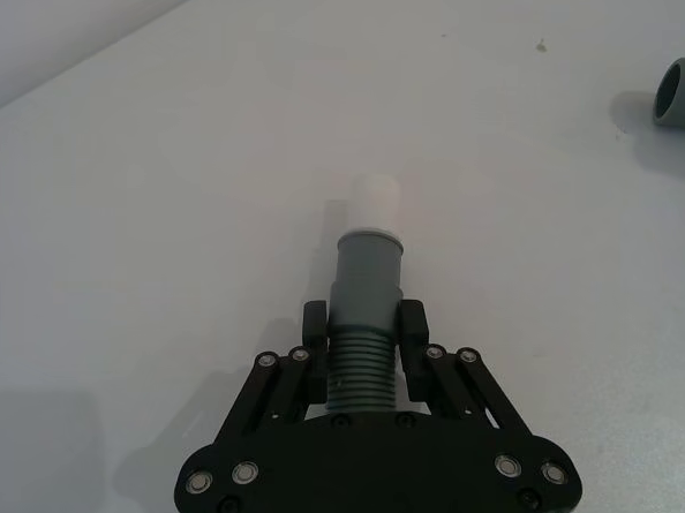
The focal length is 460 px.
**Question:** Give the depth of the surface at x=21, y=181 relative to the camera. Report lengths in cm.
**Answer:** 21.2cm

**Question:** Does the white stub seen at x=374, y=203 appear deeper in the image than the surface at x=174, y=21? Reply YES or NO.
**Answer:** NO

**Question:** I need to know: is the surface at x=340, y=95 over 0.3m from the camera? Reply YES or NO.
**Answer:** NO

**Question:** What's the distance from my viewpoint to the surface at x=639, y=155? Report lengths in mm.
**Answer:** 211mm

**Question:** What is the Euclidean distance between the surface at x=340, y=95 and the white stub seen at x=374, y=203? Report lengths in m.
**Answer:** 0.084m

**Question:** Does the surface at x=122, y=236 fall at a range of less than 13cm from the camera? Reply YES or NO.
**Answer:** NO

